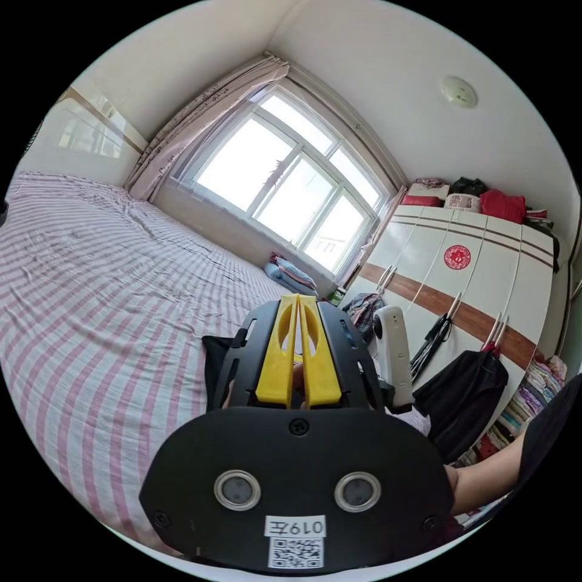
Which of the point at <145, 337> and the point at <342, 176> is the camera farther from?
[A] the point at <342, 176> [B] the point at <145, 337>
A

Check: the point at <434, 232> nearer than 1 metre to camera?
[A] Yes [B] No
B

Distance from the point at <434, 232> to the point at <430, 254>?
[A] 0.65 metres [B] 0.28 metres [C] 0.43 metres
C

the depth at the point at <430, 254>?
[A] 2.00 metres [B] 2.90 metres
A

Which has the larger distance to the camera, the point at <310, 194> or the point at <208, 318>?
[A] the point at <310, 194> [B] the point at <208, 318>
A

